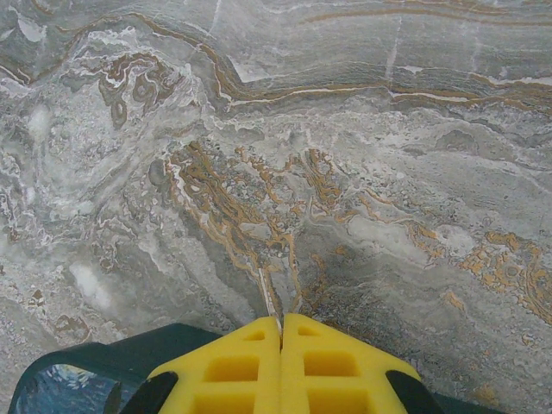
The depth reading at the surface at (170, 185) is 185 mm.
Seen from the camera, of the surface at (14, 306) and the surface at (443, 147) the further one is the surface at (14, 306).
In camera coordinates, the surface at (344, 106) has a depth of 175 mm.
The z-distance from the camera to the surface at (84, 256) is 187 mm.
